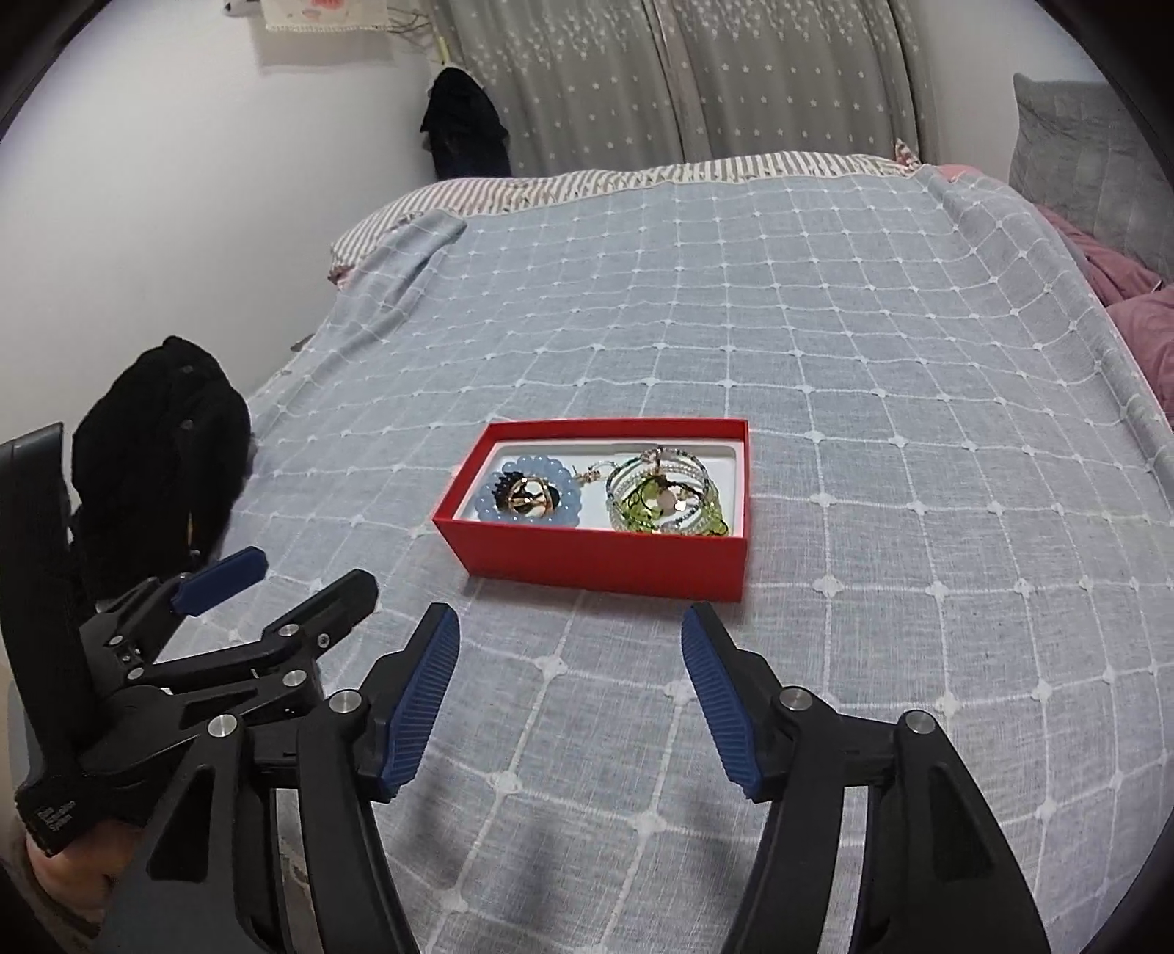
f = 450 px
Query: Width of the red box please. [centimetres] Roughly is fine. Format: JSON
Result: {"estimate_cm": 11}
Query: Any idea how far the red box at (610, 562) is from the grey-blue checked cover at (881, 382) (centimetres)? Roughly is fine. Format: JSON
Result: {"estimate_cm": 32}
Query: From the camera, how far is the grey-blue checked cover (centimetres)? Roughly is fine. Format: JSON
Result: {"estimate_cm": 34}
